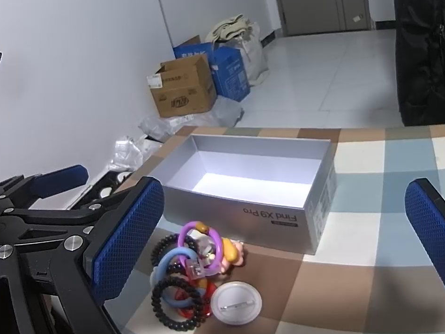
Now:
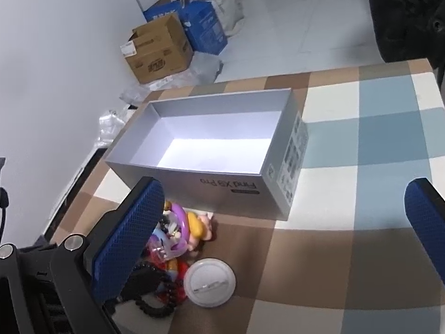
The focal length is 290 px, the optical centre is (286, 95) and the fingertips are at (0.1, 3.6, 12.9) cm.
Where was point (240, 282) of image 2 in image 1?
[266, 305]
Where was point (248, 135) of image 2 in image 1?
[283, 176]
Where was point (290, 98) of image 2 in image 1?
[329, 148]
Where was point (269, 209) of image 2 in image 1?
[300, 242]
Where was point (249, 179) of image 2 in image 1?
[292, 212]
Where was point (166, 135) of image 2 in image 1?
[200, 167]
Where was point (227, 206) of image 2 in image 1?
[259, 238]
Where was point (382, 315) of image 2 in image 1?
out of view
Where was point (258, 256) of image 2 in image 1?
[285, 283]
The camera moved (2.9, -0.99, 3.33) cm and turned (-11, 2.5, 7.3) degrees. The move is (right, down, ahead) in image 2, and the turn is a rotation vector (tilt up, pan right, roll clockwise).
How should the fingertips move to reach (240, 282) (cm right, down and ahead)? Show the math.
Same point in image 1: (266, 305)
Lens distortion: too large to triangulate
Estimated depth ≈ 18.4 cm
Right of the camera ≈ -3.5 cm
Down from the camera ≈ 14.1 cm
From the fingertips = (right, down, depth) − fingertips = (-3.5, 14.1, 18.4) − (0.1, 3.6, 12.9) = (-3.6, 10.5, 5.5) cm
Between the fingers? no
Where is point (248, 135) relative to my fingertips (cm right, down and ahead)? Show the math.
Same point in image 1: (283, 176)
Lens distortion: small
With the camera's turn undone = (283, 176) rotated by (11, -2.5, -7.3) degrees = (277, 119)
Shift in x = 277 − 248 = 29 px
Pixels from centre = 277 − 286 = -9 px
Depth = (focal length × move right − pixels from centre × move ahead) ÷ shift = (290 × 2.9 − (-9) × 3.33) ÷ 29 = (841 − (-29.97)) ÷ 29 = 870.97 ÷ 29 = 30.0 cm
Right of the camera = (x − centre x) × depth ÷ focal length = (248 − 286) × 30.0 ÷ 290 = -3.9 cm
Down from the camera = (y − centre y) × depth ÷ focal length = (135 − 95) × 30.0 ÷ 290 = 4.1 cm
From the fingertips = (right, down, depth) − fingertips = (-3.9, 4.1, 30.0) − (0.1, 3.6, 12.9) = (-4.0, 0.5, 17.1) cm
Between the fingers? no
